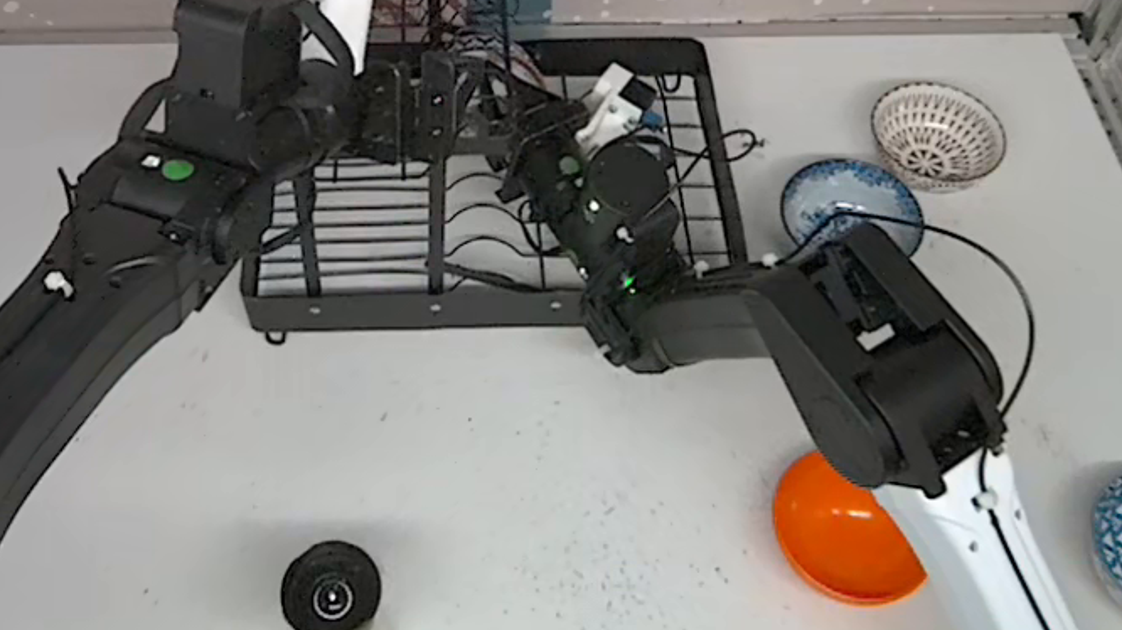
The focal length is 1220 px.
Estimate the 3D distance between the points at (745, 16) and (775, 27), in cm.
3.6
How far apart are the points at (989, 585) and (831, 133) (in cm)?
56.3
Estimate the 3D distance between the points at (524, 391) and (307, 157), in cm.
36.5
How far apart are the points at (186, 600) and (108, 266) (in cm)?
42.5
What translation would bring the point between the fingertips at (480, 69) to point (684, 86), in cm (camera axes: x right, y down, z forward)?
20.1, 0.8, 16.5
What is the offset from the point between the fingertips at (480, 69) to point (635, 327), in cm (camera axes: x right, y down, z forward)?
10.8, 19.2, -14.5
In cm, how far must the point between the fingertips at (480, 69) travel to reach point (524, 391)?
26.5
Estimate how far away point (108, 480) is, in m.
0.936
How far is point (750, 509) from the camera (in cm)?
91.5
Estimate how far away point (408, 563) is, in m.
0.895
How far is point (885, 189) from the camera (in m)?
1.062
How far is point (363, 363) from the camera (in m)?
1.014
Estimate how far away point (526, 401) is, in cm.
97.0
